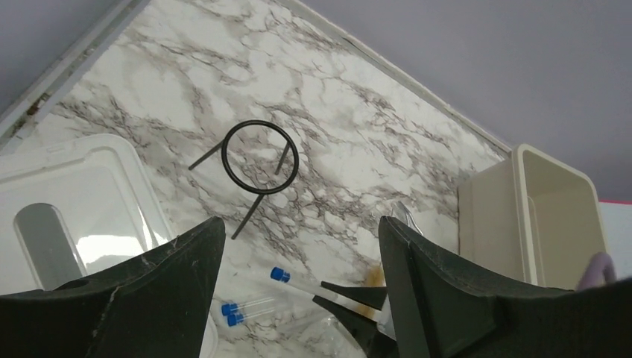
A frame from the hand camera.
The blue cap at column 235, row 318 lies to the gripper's left.
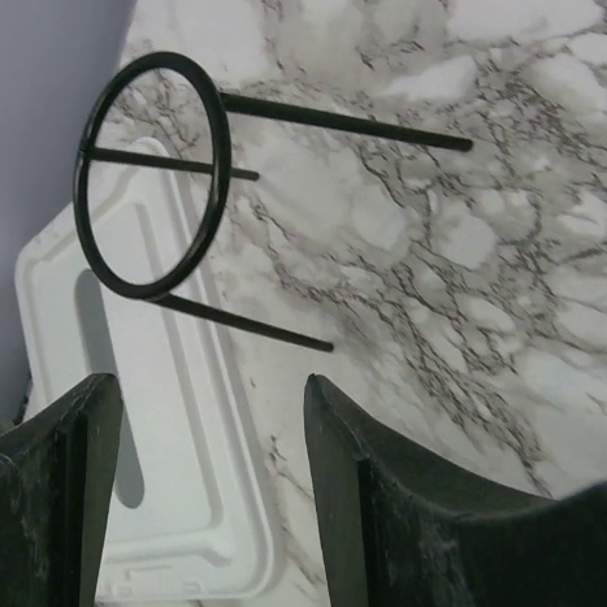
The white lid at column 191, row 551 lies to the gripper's left.
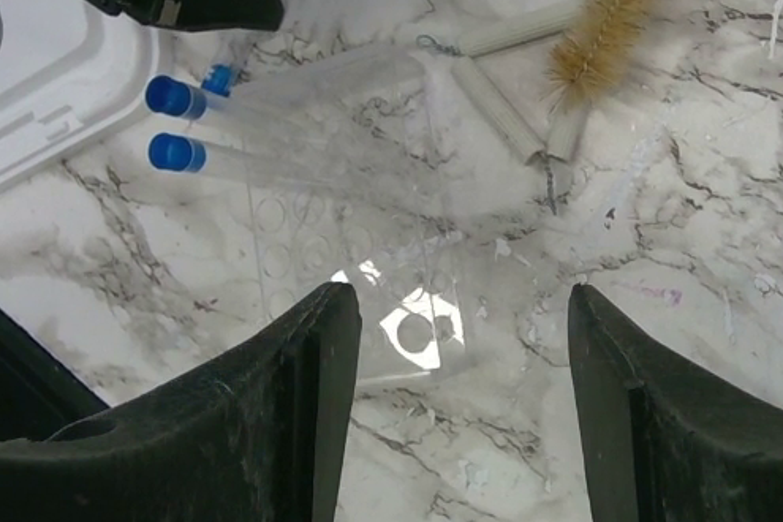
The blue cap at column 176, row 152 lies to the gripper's left.
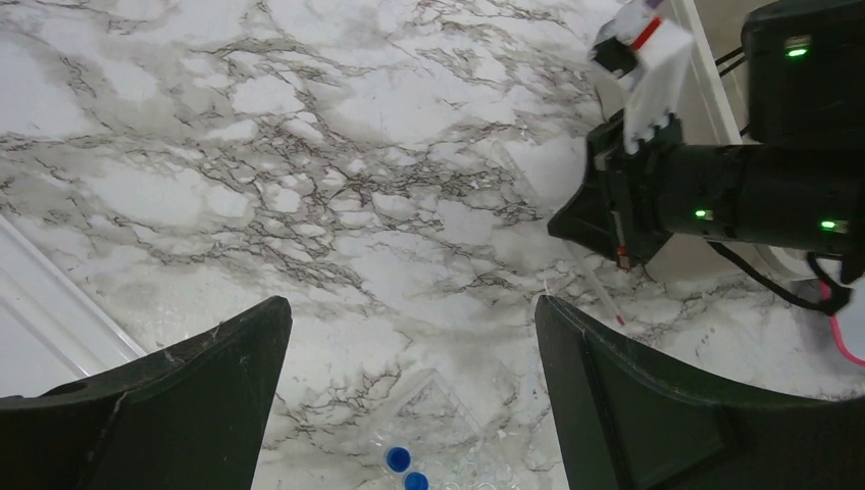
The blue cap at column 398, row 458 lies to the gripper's left.
